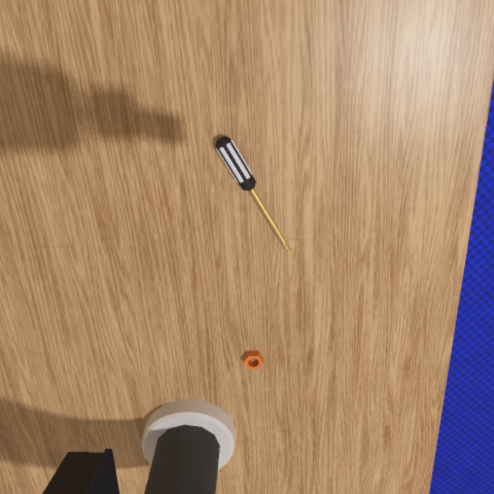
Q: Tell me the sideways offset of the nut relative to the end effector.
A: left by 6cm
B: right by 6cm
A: A
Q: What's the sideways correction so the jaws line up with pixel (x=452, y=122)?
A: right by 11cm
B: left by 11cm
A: A
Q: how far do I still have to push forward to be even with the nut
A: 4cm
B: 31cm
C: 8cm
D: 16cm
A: B
